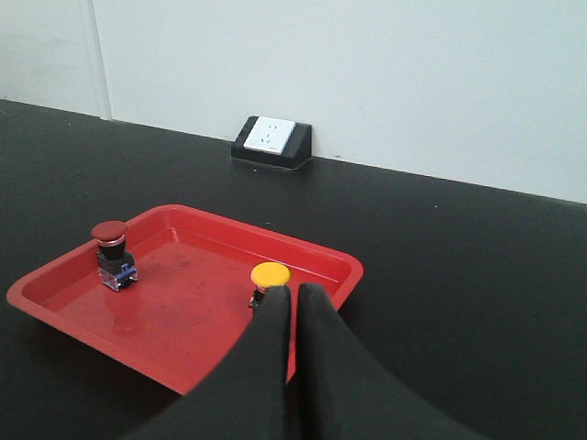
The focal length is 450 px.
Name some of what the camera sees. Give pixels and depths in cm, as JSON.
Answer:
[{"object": "yellow-capped switch", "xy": [271, 276], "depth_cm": 44.4}]

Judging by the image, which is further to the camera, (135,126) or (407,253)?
(135,126)

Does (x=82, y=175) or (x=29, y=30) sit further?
(x=29, y=30)

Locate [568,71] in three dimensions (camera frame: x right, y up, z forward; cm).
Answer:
(43.1, 21.1, 71.3)

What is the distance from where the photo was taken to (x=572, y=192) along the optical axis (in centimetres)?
78.2

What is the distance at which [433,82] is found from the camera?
807 millimetres

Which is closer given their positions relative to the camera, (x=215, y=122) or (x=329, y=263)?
(x=329, y=263)

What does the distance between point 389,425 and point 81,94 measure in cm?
132.3

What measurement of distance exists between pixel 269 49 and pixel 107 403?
2.368 ft

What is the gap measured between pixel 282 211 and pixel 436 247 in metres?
0.245

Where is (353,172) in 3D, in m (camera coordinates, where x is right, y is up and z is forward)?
(0.120, 0.064, 0.890)

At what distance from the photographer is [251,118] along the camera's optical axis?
979 mm

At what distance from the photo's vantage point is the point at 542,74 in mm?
729

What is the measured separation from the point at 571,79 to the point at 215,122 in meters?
0.704

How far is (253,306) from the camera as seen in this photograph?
0.459 m

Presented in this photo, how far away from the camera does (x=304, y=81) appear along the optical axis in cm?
91.4

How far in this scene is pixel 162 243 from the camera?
0.640 metres

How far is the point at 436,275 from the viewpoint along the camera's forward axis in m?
0.586
